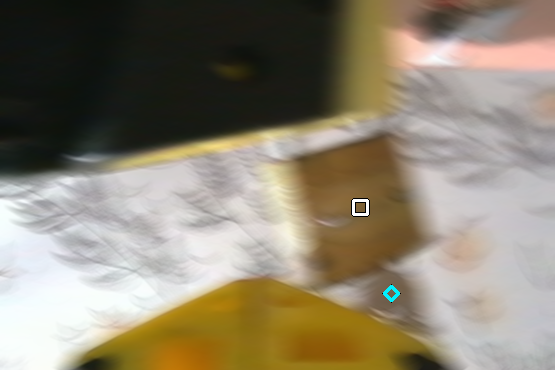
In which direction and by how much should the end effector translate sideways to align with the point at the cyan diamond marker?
Right: 0.028 m
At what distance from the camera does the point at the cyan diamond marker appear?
Roughly 0.096 m
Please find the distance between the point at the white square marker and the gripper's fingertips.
Roughly 0.028 m
